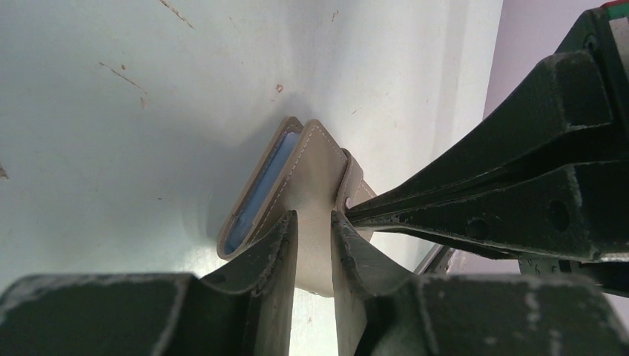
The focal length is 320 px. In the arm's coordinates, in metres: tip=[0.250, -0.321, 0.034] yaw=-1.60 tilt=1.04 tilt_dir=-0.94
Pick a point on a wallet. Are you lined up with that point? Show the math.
Wallet: pixel (306, 177)
Where the gripper would land if lowered vertically: (269, 203)
Offset right in the image ≈ 0.005 m
Offset up in the image ≈ 0.017 m
Image right, in the arm's axes = (cos(yaw), sin(yaw)) = (cos(-1.60), sin(-1.60)) = (-0.029, -1.000)
Image up, in the arm's axes = (-sin(yaw), cos(yaw)) = (1.000, -0.029)
Move = offset right × image right + offset up × image up = 0.005 × (-0.029, -1.000) + 0.017 × (1.000, -0.029) = (0.017, -0.005) m
Target = tip + move = (0.250, -0.321) + (0.017, -0.005) = (0.267, -0.326) m
Distance to move = √(0.017² + (-0.005)²) = 0.018 m
Lined up (within 0.02 m)? 0.018 < 0.02, so yes
